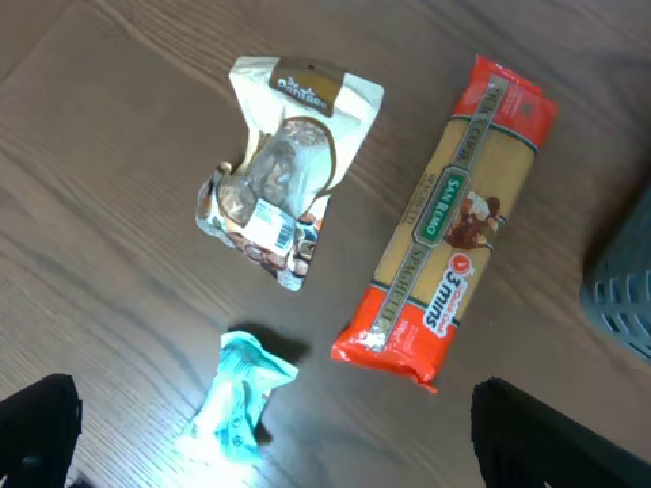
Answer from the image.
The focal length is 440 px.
Question: Of the red spaghetti packet at [396, 339] or the teal packet at [219, 439], which would a left-moving sweep hit last?
Answer: the teal packet

Question: Which side edge of the image does the red spaghetti packet at [396, 339] fail to be nearer to than the teal packet at [219, 439], right or left?
Answer: left

Question: If you slide a sheet of paper down over the printed photo from its top edge, which of the teal packet at [219, 439] or the red spaghetti packet at [396, 339] gets hidden first?
Answer: the red spaghetti packet

